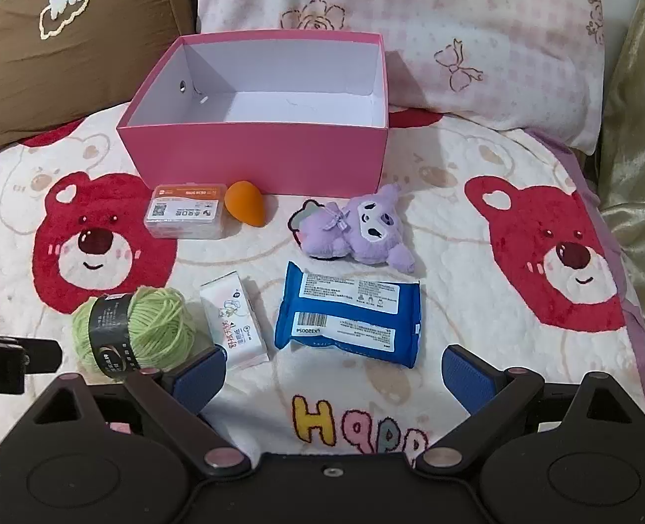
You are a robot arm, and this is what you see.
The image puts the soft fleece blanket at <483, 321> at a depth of 13 in.
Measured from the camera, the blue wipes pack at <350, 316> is 12 in away.
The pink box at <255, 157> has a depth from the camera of 14 in.
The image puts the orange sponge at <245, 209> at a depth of 15 in.
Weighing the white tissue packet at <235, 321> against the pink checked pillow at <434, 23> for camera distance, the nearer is the white tissue packet.
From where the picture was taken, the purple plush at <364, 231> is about 14 in away.
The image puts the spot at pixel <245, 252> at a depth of 15 in.
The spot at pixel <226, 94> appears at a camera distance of 20 in.
